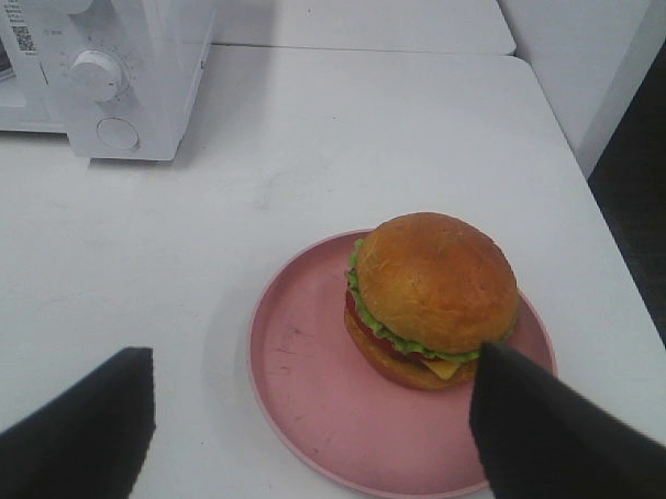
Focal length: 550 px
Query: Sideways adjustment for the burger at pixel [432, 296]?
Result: About 7.2 cm right.
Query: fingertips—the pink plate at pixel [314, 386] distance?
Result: approx 26.7 cm
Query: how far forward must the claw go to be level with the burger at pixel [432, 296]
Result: Approx. 18.4 cm.
